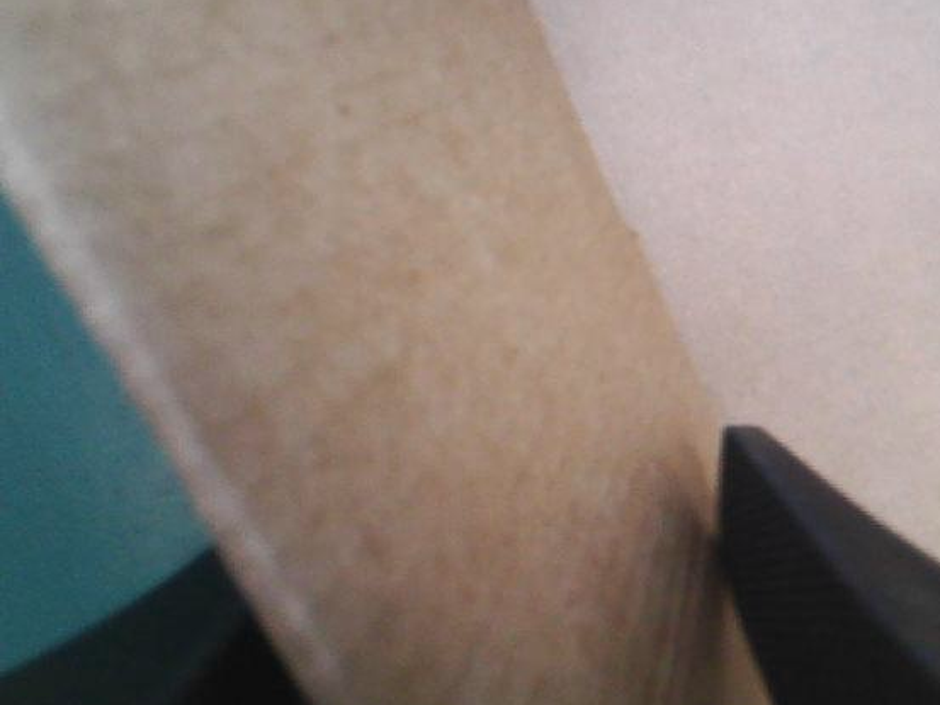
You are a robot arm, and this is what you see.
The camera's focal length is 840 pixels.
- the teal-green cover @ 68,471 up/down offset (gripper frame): 2.5 centimetres down
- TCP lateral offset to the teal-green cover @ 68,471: 9.5 centimetres left
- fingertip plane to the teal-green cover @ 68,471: 4.4 centimetres
